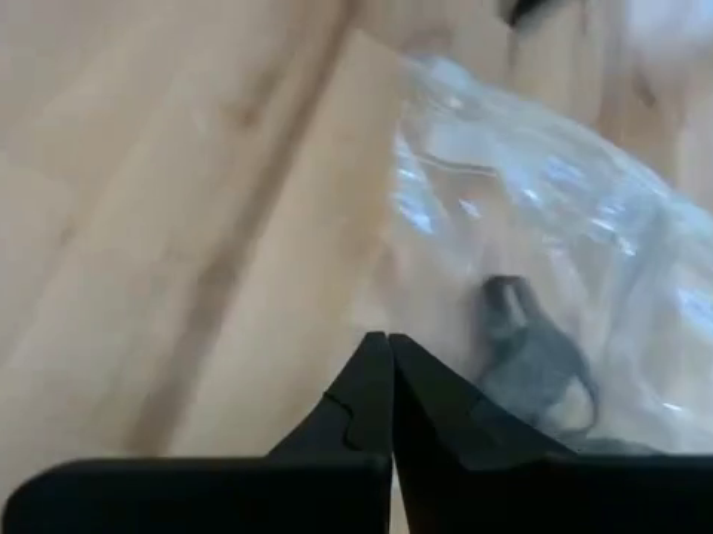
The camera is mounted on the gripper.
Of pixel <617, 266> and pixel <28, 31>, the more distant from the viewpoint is pixel <617, 266>.
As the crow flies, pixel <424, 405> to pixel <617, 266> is 16.2 centimetres.
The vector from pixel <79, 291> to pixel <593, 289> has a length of 17.7 centimetres.
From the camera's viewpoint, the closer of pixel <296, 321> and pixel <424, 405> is pixel <424, 405>.
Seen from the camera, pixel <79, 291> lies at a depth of 11.9 centimetres.
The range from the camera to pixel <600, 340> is 18.3 centimetres.
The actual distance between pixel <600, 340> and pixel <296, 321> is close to 11.9 centimetres.
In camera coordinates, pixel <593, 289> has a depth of 19.0 centimetres.
